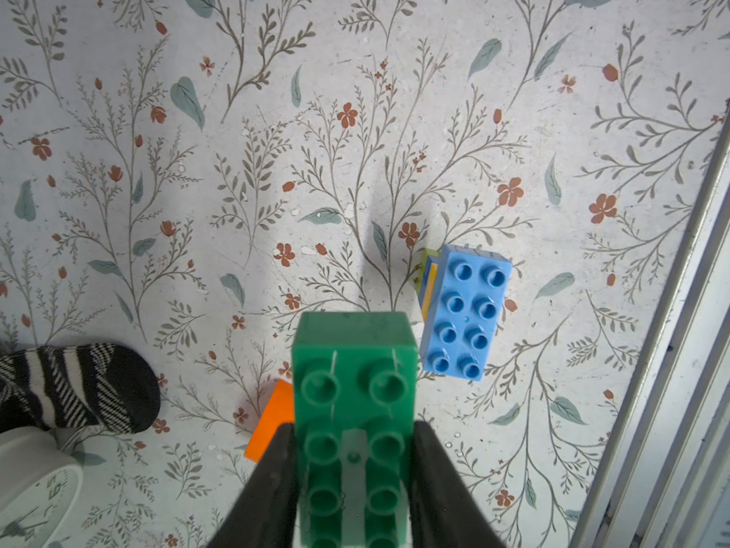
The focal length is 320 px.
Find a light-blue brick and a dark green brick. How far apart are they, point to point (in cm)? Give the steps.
Light-blue brick: at (467, 313), depth ≈ 16.6 cm
Dark green brick: at (351, 366), depth ≈ 7.4 cm
Offset in the image plane ≈ 5.6 cm
Depth offset = 16.6 − 7.4 = 9.2 cm
Straight-line distance = √(offset in the image plane² + depth offset²) = √(5.6² + 9.2²) = 10.8 cm
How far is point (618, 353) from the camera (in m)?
0.243
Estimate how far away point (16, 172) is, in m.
0.249
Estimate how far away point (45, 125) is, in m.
0.239
